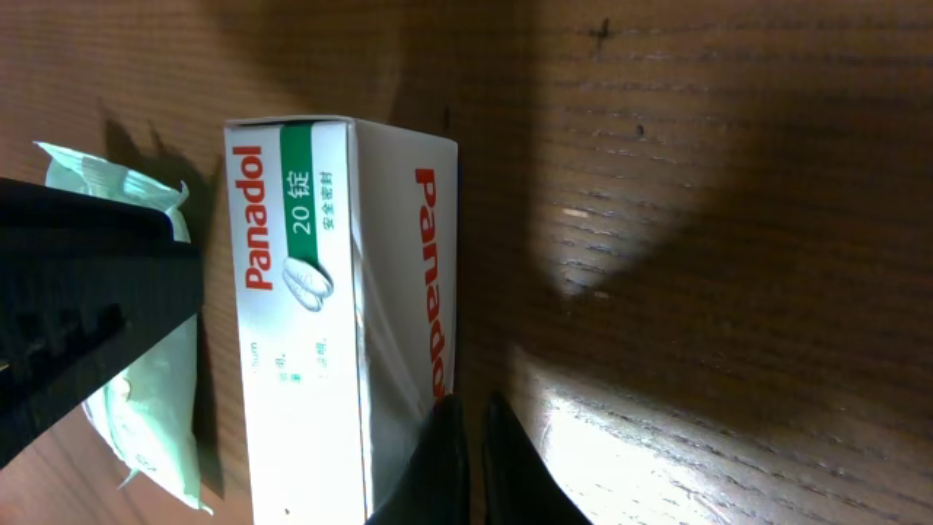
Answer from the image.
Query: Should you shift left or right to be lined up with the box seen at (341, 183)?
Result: left
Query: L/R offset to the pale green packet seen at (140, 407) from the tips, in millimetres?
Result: left by 111 millimetres
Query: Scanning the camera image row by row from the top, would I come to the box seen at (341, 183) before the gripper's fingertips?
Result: yes
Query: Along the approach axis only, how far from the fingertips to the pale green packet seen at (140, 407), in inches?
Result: roughly 2.1 inches
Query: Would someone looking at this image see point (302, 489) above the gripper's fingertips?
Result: no
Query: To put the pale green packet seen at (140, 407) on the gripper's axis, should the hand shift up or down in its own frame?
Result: down
